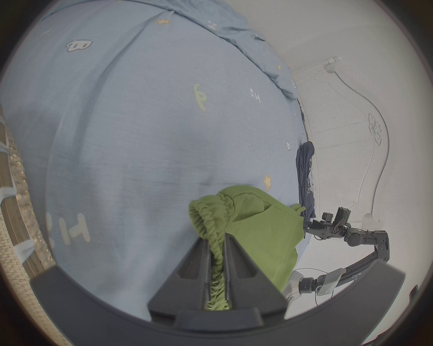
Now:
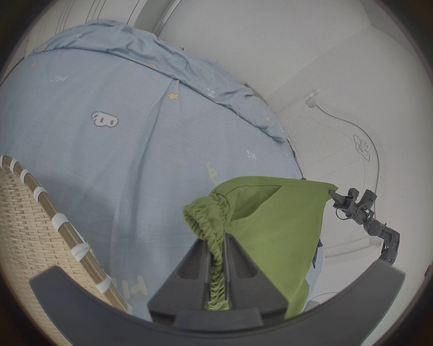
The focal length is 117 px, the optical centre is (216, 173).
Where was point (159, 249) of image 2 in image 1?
[108, 179]
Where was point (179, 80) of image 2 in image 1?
[174, 11]
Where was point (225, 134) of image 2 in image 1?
[225, 64]
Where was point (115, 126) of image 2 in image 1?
[87, 47]
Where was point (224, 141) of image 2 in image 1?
[222, 70]
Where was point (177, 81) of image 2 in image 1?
[172, 11]
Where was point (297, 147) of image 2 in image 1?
[307, 110]
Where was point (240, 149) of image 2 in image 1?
[241, 84]
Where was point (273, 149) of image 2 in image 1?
[281, 101]
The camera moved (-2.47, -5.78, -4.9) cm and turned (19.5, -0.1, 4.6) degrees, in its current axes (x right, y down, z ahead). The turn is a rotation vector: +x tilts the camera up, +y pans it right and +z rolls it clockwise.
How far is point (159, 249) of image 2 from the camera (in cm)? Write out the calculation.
Match in image 1: (108, 179)
Lens distortion: too large to triangulate
Depth ≈ 12.5 cm
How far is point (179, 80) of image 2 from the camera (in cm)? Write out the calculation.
Match in image 1: (174, 11)
Lens distortion: too large to triangulate
Depth ≈ 32.6 cm
